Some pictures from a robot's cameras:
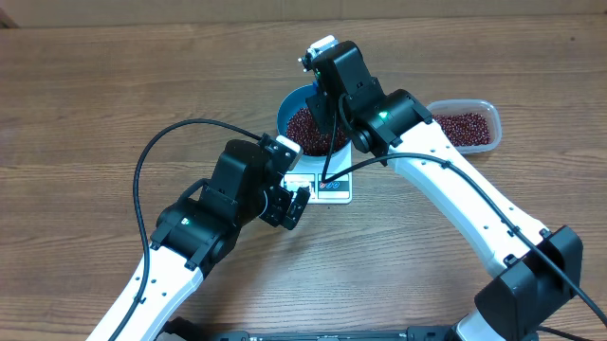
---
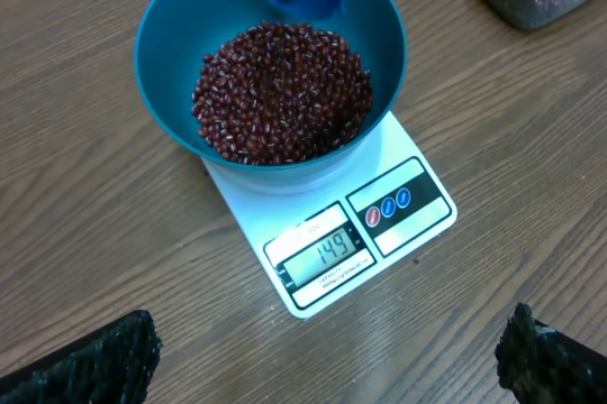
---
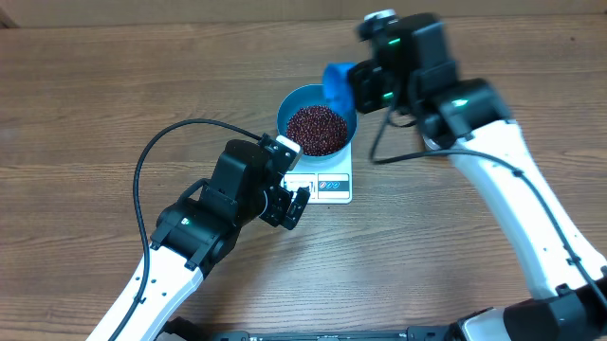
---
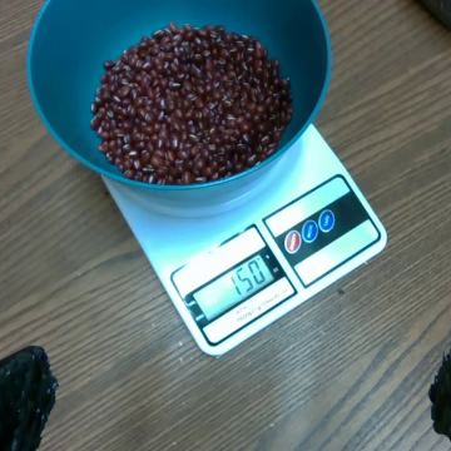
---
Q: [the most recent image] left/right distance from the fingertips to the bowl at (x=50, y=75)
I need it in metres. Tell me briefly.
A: For the bowl at (x=50, y=75): 0.116 m left.
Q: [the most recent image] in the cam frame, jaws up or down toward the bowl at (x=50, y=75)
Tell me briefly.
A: Should be up.
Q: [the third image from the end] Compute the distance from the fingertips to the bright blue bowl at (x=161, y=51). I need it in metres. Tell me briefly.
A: I estimate 0.229 m.
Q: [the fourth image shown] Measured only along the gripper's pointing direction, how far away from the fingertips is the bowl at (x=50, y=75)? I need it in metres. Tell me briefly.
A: The bowl at (x=50, y=75): 0.176 m.
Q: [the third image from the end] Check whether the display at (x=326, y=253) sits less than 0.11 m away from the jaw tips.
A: No
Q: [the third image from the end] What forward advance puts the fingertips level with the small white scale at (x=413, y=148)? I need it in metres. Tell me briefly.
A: 0.215 m or so.
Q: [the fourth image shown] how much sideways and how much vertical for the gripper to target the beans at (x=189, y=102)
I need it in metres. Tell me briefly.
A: The offset is 0.041 m left and 0.028 m up.
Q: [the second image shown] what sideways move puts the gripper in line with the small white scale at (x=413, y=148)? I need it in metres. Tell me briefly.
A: 0.062 m right, more or less.
